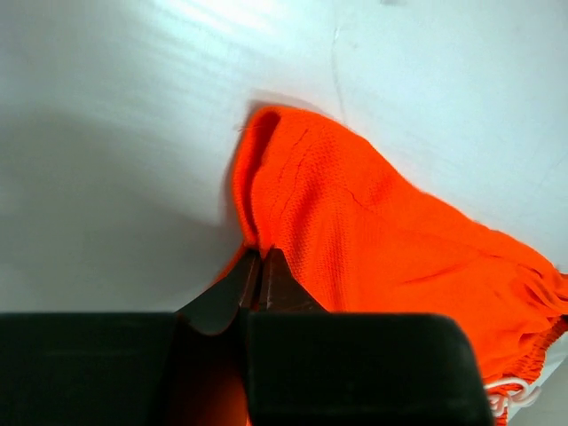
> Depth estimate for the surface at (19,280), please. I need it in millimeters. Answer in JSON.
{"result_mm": 121}
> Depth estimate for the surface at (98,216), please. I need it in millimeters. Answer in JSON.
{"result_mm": 124}
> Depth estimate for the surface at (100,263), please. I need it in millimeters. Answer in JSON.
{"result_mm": 132}
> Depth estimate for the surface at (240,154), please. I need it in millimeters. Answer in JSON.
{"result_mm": 133}
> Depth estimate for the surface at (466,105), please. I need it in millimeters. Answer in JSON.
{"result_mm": 183}
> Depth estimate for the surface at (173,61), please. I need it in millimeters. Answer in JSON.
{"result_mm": 111}
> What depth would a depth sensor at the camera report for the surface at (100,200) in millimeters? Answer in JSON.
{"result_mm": 122}
